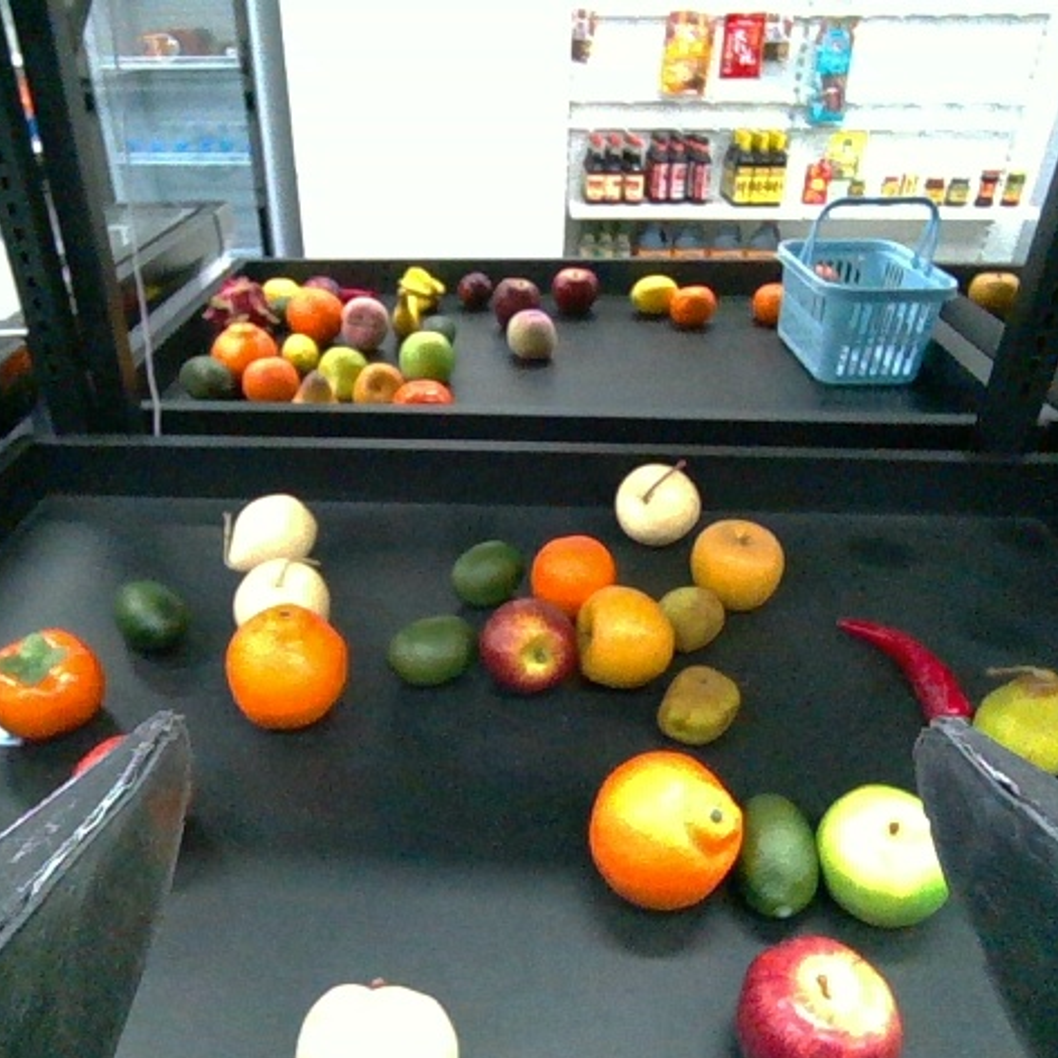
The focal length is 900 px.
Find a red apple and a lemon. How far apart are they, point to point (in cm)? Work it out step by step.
Red apple: at (527, 642), depth ~ 74.3 cm
Lemon: at (624, 633), depth ~ 74.4 cm
Difference across the image ~ 8.1 cm
Depth difference = 74.4 - 74.3 = 0.1 cm
Total distance = sqrt(difference across the image**2 + depth difference**2) = sqrt(8.1**2 + 0.1**2) = 8.1 cm
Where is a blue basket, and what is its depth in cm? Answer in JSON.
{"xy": [861, 303], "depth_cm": 136.8}
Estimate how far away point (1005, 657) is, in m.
0.802
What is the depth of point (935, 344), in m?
1.402
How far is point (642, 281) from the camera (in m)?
1.791
